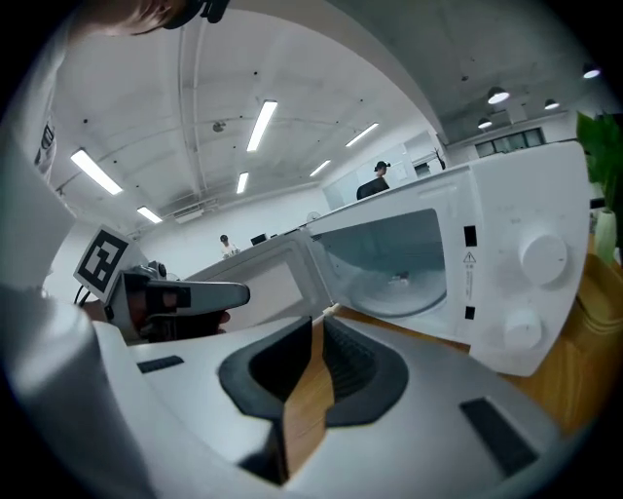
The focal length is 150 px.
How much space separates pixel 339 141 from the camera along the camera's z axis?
3715 mm

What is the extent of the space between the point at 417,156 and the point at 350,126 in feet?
6.411

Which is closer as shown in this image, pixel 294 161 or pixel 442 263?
pixel 442 263

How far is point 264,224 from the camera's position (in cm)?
451.4

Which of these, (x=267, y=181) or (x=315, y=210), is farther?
(x=315, y=210)

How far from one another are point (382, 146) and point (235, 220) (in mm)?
4924

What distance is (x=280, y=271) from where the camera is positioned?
1.117ft

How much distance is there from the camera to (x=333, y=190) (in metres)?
5.063

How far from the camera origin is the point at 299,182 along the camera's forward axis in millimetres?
5096

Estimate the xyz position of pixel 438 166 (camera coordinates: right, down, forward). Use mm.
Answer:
(3176, -2071, 2884)

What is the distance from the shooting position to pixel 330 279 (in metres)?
0.384

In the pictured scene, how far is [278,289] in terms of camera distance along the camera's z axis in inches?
13.42

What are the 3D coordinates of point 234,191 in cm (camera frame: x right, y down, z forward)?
(-247.3, -163.1, 393.2)

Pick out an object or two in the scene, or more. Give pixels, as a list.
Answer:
- glass turntable plate (389,292)

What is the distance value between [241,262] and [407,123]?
4.827 m

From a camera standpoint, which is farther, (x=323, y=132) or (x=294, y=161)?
(x=294, y=161)

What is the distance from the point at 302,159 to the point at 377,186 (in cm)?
370.9

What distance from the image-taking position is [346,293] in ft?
1.210
